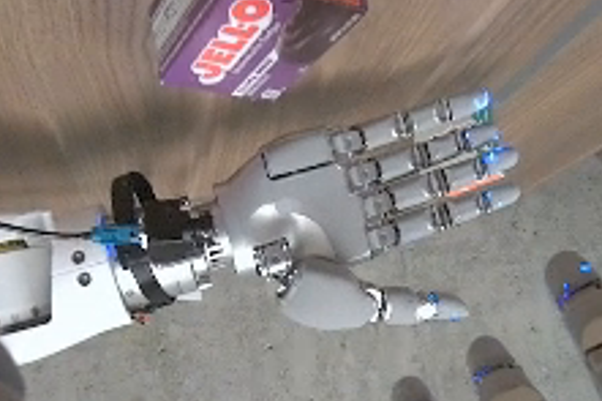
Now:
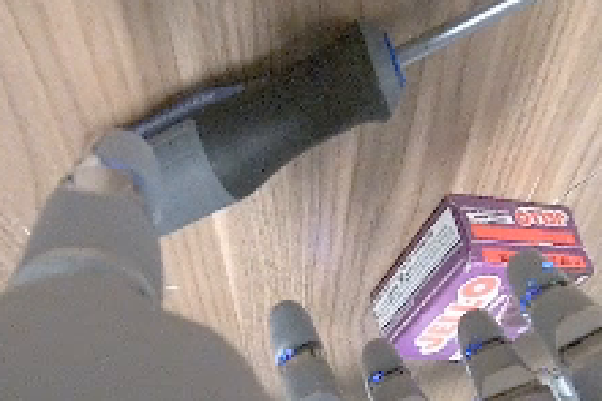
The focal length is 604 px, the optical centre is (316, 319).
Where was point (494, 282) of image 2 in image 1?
[265, 6]
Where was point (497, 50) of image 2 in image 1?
out of view
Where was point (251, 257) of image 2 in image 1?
out of view
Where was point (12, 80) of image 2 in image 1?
out of view
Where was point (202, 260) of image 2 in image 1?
out of view
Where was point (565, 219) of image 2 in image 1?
out of view
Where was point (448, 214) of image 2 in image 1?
out of view
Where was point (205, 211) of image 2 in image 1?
out of view
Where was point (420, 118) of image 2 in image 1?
out of view
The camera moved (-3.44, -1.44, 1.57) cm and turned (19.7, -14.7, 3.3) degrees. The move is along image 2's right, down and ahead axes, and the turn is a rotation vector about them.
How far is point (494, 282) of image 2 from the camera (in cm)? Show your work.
Match in image 1: (265, 6)
Lens distortion: small, but non-square pixels can throw off triangulation
Depth ≈ 27.1 cm
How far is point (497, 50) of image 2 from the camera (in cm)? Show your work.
Match in image 1: out of view, so can't triangulate
Depth ≈ 20.8 cm
